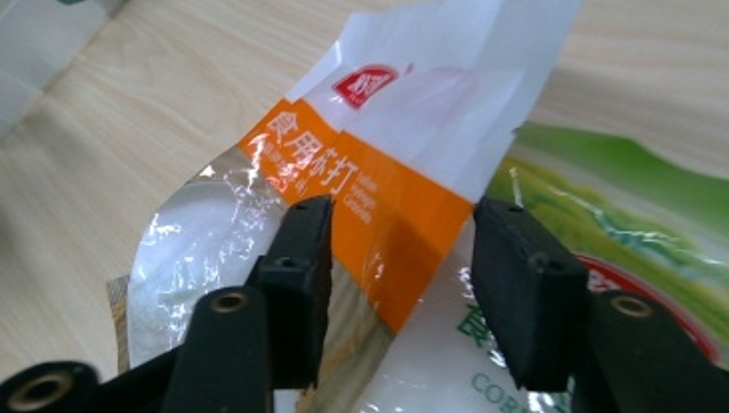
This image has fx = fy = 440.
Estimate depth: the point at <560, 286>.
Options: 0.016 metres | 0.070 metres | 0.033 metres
0.070 metres
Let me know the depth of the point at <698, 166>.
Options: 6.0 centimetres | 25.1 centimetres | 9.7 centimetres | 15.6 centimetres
15.6 centimetres
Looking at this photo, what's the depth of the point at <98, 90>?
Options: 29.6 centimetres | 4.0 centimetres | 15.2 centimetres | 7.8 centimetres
29.6 centimetres
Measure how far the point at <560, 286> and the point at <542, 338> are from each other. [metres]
0.010 metres
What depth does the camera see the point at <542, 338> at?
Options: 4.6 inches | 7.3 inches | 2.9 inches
2.9 inches
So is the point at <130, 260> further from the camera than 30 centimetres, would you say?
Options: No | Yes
No
